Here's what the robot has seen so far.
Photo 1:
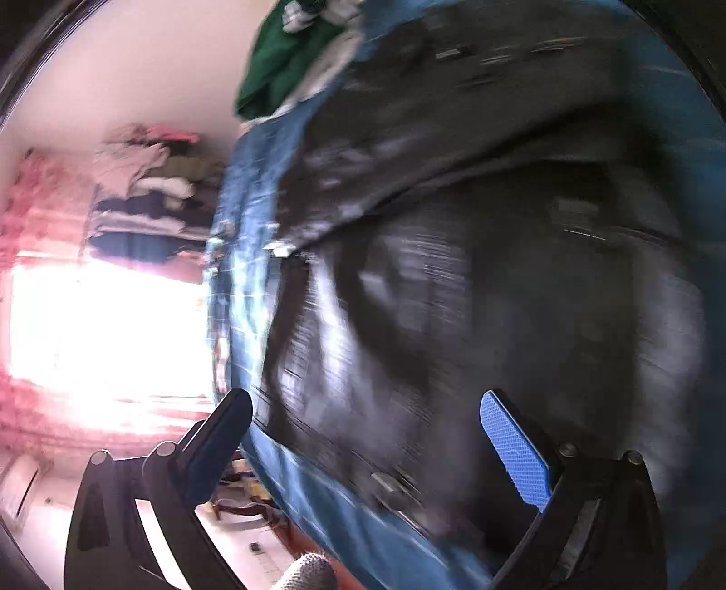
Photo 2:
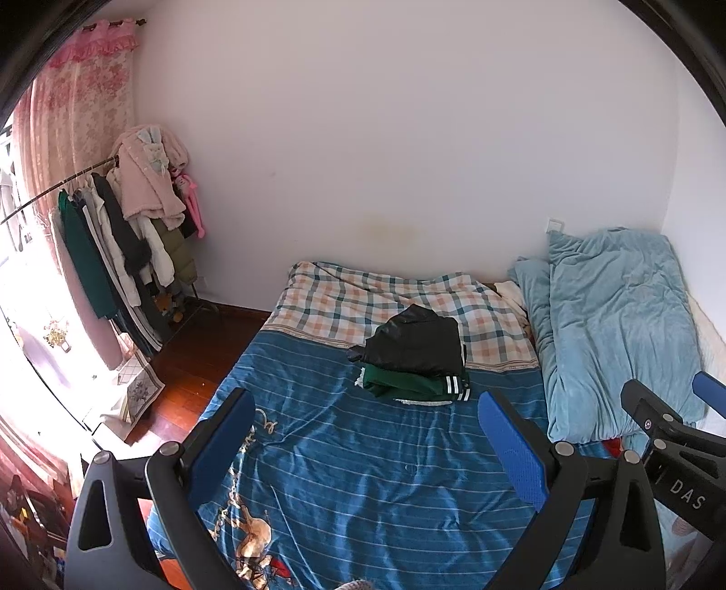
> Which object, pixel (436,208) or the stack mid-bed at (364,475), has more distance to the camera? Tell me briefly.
Pixel (436,208) sits farther back.
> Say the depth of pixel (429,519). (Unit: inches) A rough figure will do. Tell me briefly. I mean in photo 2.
Somewhere near 22 in.
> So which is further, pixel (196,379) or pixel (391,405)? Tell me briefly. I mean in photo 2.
That would be pixel (196,379).
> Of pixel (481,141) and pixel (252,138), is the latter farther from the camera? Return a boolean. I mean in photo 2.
True
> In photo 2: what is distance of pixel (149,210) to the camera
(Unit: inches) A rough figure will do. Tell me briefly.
44 in from the camera.
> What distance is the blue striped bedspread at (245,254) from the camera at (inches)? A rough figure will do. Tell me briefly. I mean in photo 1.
About 21 in.
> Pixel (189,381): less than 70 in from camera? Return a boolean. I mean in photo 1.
False
